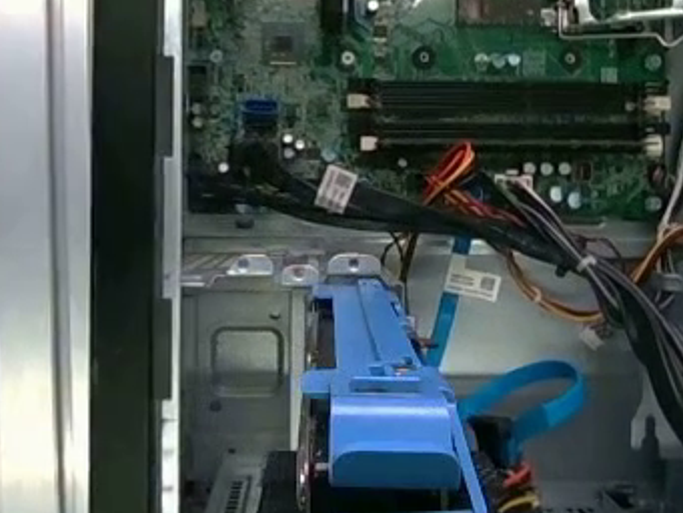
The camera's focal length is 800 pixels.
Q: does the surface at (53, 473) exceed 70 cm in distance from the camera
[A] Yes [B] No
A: [B] No
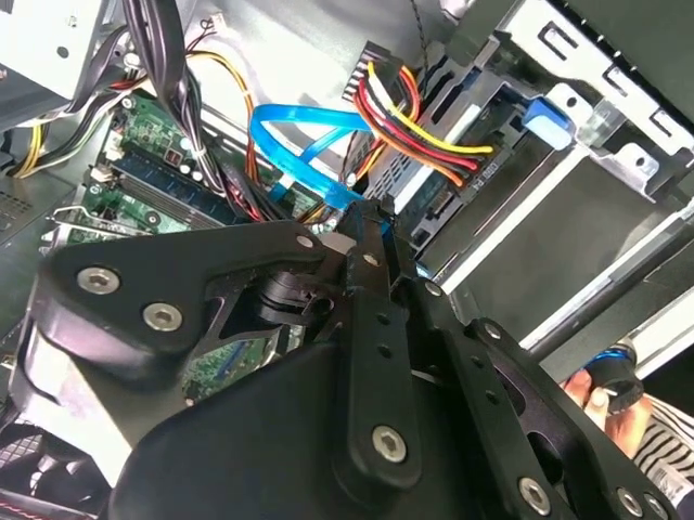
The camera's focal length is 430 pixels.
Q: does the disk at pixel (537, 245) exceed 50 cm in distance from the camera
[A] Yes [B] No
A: [B] No
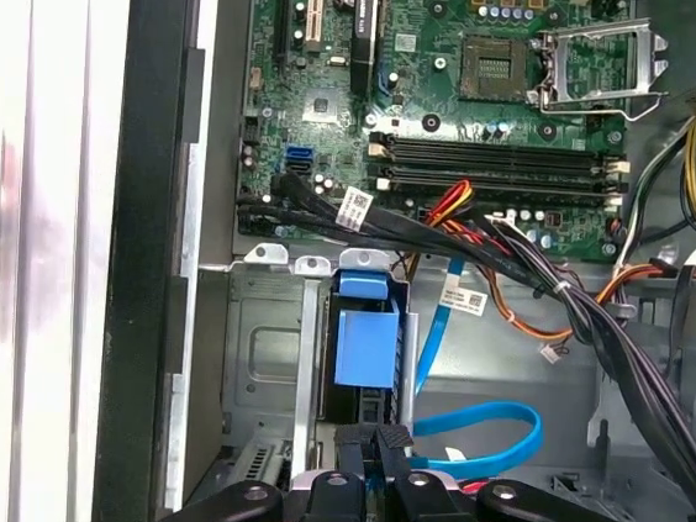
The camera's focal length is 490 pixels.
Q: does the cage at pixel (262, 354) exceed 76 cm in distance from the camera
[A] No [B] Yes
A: [A] No
